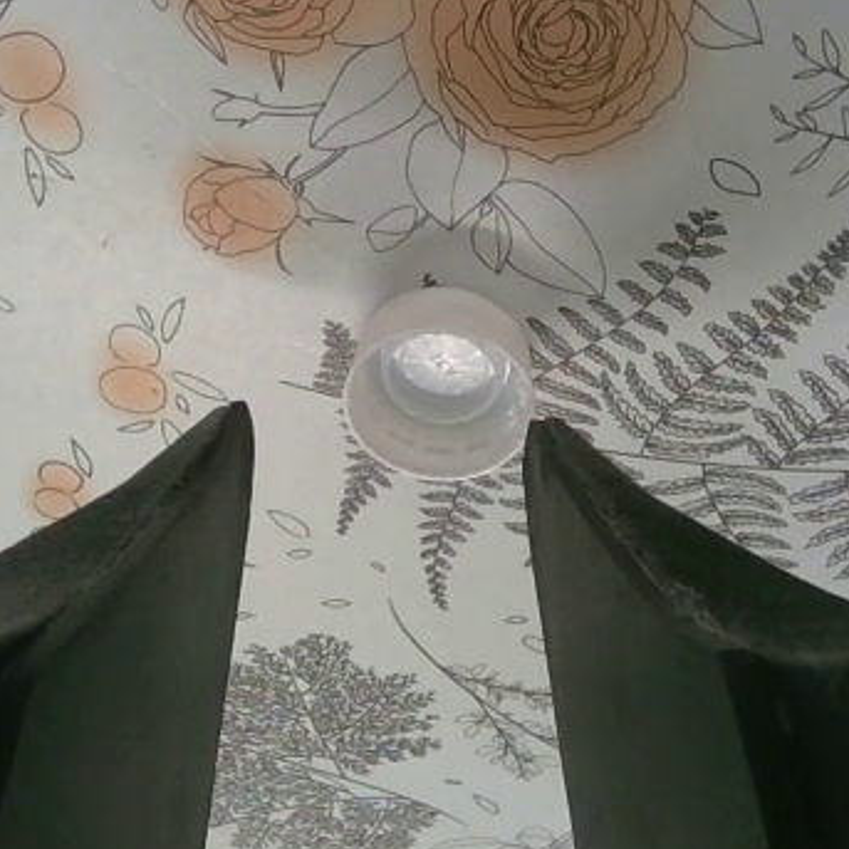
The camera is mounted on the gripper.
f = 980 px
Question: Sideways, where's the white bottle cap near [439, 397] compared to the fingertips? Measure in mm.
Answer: It's 8 mm to the right.

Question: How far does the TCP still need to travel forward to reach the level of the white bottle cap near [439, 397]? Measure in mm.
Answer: 11 mm along the approach axis.

